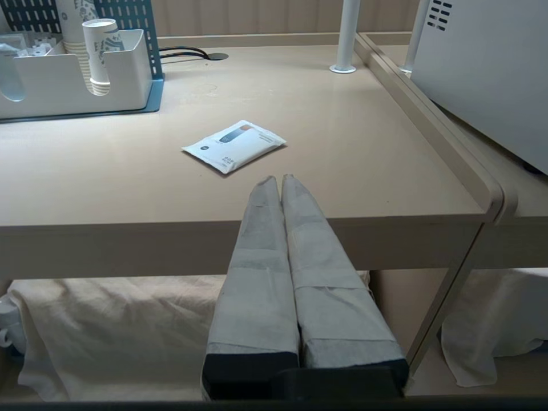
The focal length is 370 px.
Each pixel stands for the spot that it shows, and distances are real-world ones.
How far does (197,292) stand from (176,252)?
30.6cm

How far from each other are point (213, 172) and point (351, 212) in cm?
18.7

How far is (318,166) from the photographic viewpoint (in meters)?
0.515

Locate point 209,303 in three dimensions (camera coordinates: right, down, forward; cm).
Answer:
(-12.8, 19.2, 72.0)

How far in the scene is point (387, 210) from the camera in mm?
443

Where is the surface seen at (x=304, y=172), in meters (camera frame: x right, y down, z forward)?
(0.039, -0.044, 0.504)

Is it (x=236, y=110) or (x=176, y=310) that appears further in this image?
(x=176, y=310)

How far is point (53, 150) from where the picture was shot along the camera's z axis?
537 mm

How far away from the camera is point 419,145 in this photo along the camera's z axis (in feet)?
1.862

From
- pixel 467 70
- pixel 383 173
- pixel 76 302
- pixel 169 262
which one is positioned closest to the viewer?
pixel 169 262

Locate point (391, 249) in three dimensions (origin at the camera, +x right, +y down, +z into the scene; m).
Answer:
(0.145, 0.055, 0.475)

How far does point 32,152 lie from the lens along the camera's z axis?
53.3 cm

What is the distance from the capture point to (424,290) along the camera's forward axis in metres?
0.596

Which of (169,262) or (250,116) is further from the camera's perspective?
(250,116)

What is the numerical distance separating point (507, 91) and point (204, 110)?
45.4 centimetres

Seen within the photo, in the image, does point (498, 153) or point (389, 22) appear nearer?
point (498, 153)

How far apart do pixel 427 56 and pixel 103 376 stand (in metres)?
0.879

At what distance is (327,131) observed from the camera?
0.595 metres

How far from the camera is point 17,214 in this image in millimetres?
420

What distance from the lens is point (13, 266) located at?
1.471ft

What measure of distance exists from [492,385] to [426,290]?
0.389m

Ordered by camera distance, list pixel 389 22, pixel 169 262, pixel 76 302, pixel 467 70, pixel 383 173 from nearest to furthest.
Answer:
pixel 169 262 → pixel 383 173 → pixel 467 70 → pixel 76 302 → pixel 389 22

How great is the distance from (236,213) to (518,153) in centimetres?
38.8
